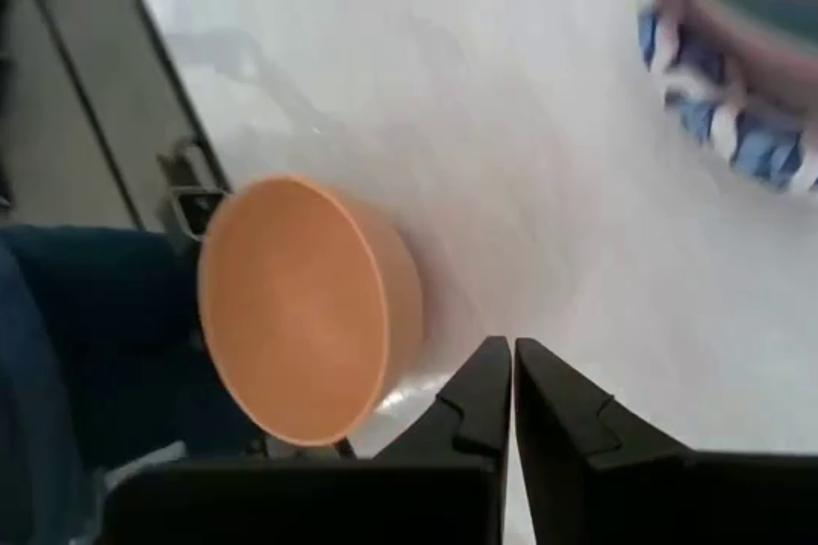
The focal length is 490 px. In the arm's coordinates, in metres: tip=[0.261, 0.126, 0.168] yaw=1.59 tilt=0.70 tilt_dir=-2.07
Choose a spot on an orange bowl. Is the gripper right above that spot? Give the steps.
Orange bowl: pixel (306, 309)
Going straight down, the gripper lands at: (682, 304)
Error right in the image ≈ -0.229 m
Error up in the image ≈ -0.014 m
Image right, in the arm's axes = (cos(yaw), sin(yaw)) = (cos(1.59), sin(1.59)) = (-0.019, 1.000)
Image up, in the arm's axes = (-sin(yaw), cos(yaw)) = (-1.000, -0.019)
Move = error right × image right + error up × image up = -0.229 × (-0.019, 1.000) + (-0.014) × (-1.000, -0.019) = (0.018, -0.229) m
Goal = tip + move = (0.261, 0.126) + (0.018, -0.229) = (0.279, -0.103) m
Length of the move = √(0.018² + (-0.229)²) = 0.230 m
Lined up (within 0.02 m)? 0.230 ≥ 0.02, so no
